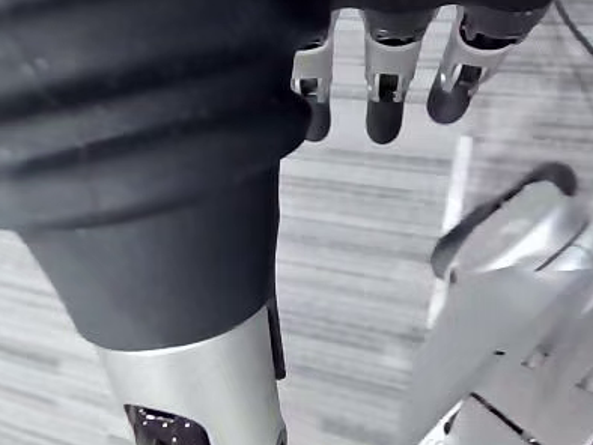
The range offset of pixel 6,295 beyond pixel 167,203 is 82 centimetres.
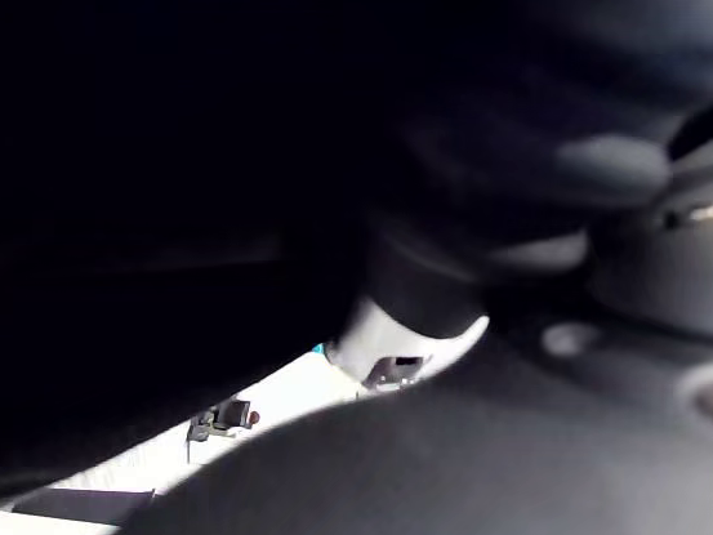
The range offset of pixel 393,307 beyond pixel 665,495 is 4 centimetres.
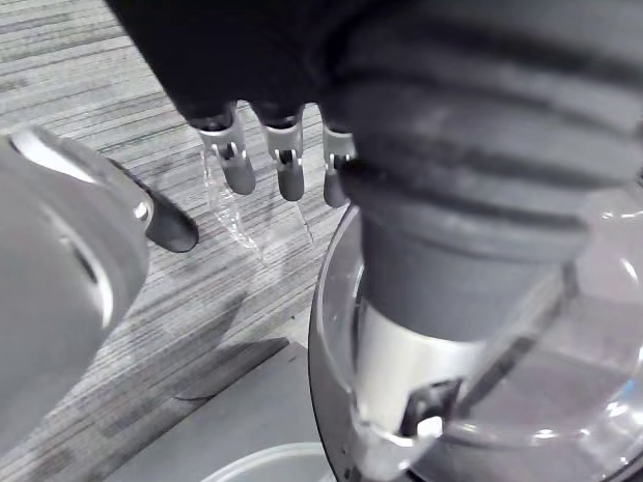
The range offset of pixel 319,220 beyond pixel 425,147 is 64 centimetres.
